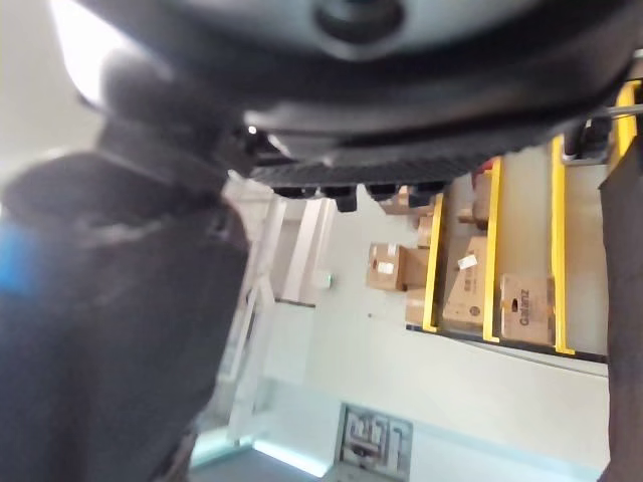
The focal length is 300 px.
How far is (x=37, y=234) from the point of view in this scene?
0.135ft

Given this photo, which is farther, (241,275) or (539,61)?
(241,275)

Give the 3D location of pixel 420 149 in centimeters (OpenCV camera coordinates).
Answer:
(1.9, -2.0, 6.2)

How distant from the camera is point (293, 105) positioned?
51mm

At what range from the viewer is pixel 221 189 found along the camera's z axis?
6.4cm

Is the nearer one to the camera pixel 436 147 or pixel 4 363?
pixel 4 363

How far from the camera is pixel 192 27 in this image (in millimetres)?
43

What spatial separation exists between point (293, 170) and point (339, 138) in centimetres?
2.0

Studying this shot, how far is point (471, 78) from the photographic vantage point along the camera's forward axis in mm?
46

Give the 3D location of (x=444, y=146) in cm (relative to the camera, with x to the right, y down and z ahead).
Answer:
(2.3, -2.0, 6.0)

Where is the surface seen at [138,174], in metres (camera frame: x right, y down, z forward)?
(-0.032, -0.012, 0.052)

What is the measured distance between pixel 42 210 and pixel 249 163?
1.53 inches

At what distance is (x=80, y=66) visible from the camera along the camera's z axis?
4.6 centimetres

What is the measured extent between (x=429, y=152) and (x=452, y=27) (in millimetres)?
25

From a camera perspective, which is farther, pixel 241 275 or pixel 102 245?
pixel 241 275

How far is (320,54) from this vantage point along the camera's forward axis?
4.6cm

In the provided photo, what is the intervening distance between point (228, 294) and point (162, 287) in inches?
0.54

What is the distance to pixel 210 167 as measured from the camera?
0.063 meters

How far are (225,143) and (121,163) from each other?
1.9cm

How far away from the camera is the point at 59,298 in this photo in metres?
0.041

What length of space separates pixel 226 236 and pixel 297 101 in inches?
1.12
